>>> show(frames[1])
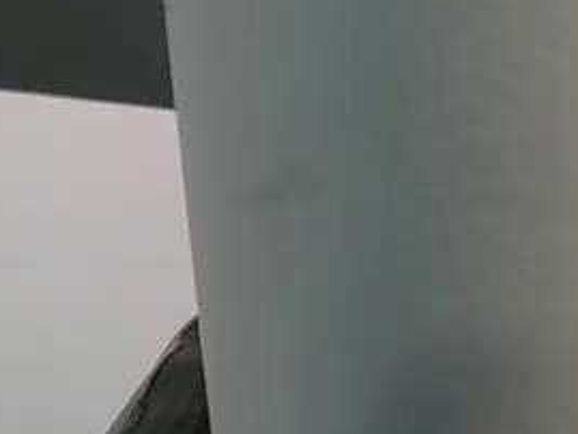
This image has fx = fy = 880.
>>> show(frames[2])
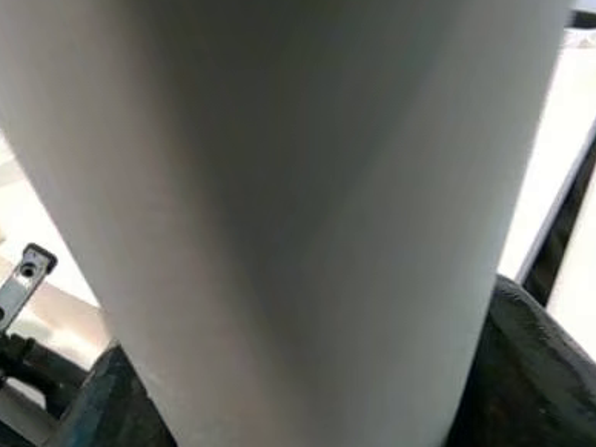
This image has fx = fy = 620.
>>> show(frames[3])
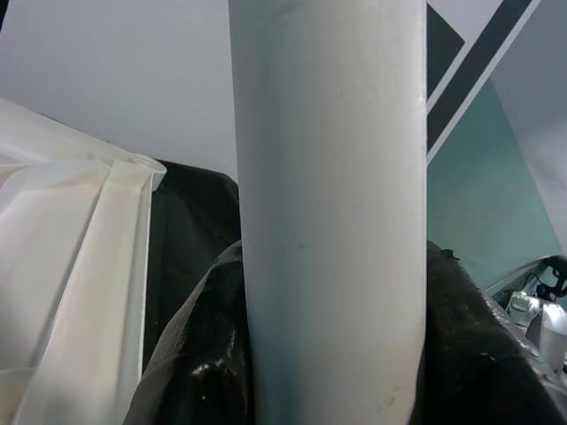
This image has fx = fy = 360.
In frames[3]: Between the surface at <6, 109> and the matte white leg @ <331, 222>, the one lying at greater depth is the surface at <6, 109>.
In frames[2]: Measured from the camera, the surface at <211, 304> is 6.1 centimeters away.
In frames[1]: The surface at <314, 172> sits 5.6 centimeters from the camera.
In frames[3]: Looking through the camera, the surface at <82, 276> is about 27.0 centimeters away.
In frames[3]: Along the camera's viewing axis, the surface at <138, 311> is 25.9 centimeters out.
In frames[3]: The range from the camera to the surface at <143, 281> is 29.4 centimeters.
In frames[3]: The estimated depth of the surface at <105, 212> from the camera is 37.2 centimeters.
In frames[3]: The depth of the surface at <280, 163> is 5.7 centimeters.
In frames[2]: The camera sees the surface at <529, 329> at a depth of 7.0 centimeters.
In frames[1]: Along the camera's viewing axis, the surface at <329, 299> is 5.6 centimeters out.
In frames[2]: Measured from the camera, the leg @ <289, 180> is 5.3 centimeters away.
